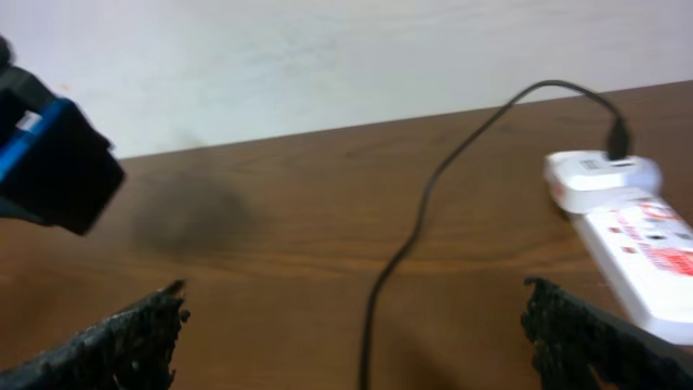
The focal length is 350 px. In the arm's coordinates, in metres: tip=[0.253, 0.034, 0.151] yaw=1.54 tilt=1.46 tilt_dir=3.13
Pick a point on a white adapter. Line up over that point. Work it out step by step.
White adapter: at (636, 234)
Going straight down, the gripper lands: below the picture
Error right in the picture ~ 0.198 m
Error up in the picture ~ 0.149 m
Picture right, in the arm's axes = (cos(yaw), sin(yaw)) = (cos(1.54), sin(1.54)) = (0.031, 1.000)
Picture up, in the arm's axes = (-sin(yaw), cos(yaw)) = (-1.000, 0.031)
Move = error right * picture right + error up * picture up = 0.198 * (0.031, 1.000) + 0.149 * (-1.000, 0.031) = (-0.143, 0.203) m
Target = tip + move = (0.253, 0.034) + (-0.143, 0.203) = (0.110, 0.237) m
Distance to move = sqrt((-0.143)**2 + 0.203**2) = 0.248 m
Lined up before moving (within 0.02 m)? 0.248 >= 0.02, so no
